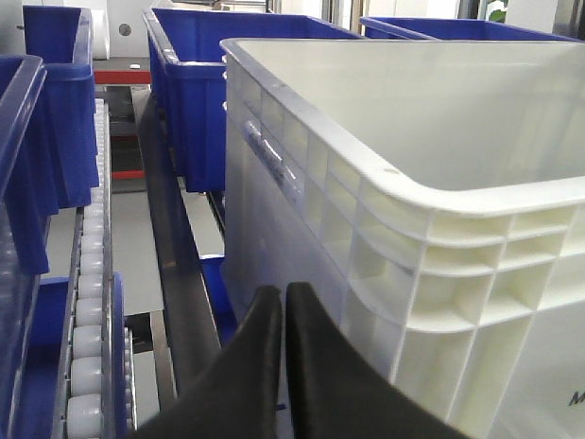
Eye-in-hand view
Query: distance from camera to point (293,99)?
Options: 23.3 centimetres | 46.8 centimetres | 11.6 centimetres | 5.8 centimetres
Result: 23.3 centimetres
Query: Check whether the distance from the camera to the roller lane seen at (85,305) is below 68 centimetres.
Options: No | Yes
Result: Yes
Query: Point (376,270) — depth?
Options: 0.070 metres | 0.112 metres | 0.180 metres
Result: 0.180 metres
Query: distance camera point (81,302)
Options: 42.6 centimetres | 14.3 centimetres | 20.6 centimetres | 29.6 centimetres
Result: 42.6 centimetres
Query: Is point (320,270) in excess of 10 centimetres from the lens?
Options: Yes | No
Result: Yes
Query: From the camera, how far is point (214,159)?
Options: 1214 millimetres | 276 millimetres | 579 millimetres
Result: 579 millimetres
